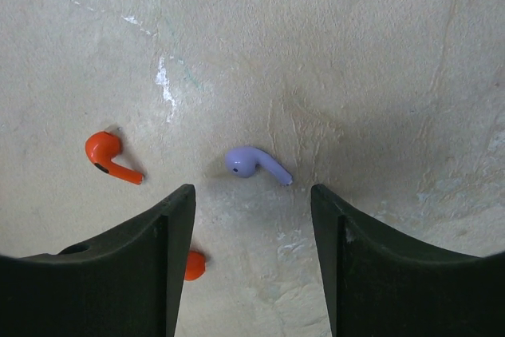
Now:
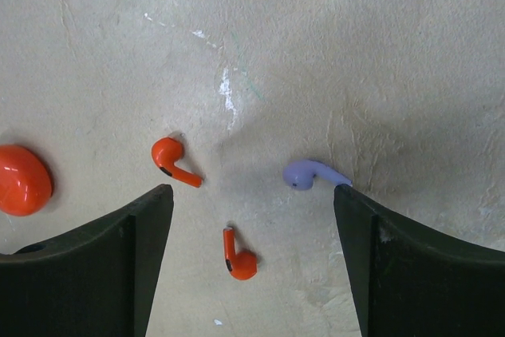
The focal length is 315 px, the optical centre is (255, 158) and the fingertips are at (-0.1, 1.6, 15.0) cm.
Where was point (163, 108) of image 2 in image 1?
[98, 100]
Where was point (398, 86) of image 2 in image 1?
[335, 73]
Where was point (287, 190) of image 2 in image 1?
[231, 183]
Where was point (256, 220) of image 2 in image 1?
[202, 217]
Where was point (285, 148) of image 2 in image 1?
[227, 140]
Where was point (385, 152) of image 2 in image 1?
[326, 141]
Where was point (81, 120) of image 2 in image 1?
[7, 115]
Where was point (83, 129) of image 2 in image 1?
[9, 126]
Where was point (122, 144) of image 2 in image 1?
[54, 140]
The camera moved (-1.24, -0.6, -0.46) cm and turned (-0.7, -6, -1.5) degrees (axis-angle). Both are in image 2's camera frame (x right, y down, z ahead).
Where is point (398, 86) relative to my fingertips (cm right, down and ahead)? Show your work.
Match in image 1: (335, 73)
Lens distortion: small
With the camera's turn undone = (335, 73) rotated by (0.7, 6, 1.5) degrees = (374, 69)
Shift in x = 374 - 398 = -24 px
Pixels from centre = 374 - 255 = 119 px
Depth = (focal length × move right - pixels from centre × move ahead) / shift = (315 × (-1.24) - 119 × (-0.46)) / (-24) = (-390.6 - (-54.74)) / (-24) = -335.86 / (-24) = 14.0 cm
Right of the camera = (x - centre x) × depth / focal length = (398 - 255) × 14.0 / 315 = 6.4 cm
Down from the camera = (y - centre y) × depth / focal length = (86 - 158) × 14.0 / 315 = -3.2 cm
Offset = (right, down, depth) - fingertips = (6.4, -3.2, 14.0) - (-0.1, 1.6, 15.0) = (6.5, -4.8, -1.0) cm
Between the fingers? no
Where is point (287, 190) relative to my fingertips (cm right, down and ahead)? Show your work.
Match in image 1: (231, 183)
Lens distortion: small
With the camera's turn undone = (231, 183) rotated by (0.7, 6, 1.5) degrees = (263, 179)
Shift in x = 263 - 287 = -24 px
Pixels from centre = 263 - 255 = 8 px
Depth = (focal length × move right - pixels from centre × move ahead) / shift = (315 × (-1.24) - 8 × (-0.46)) / (-24) = (-390.6 - (-3.68)) / (-24) = -386.92 / (-24) = 16.1 cm
Right of the camera = (x - centre x) × depth / focal length = (287 - 255) × 16.1 / 315 = 1.6 cm
Down from the camera = (y - centre y) × depth / focal length = (190 - 158) × 16.1 / 315 = 1.6 cm
Offset = (right, down, depth) - fingertips = (1.6, 1.6, 16.1) - (-0.1, 1.6, 15.0) = (1.7, 0.0, 1.1) cm
Between the fingers? maybe
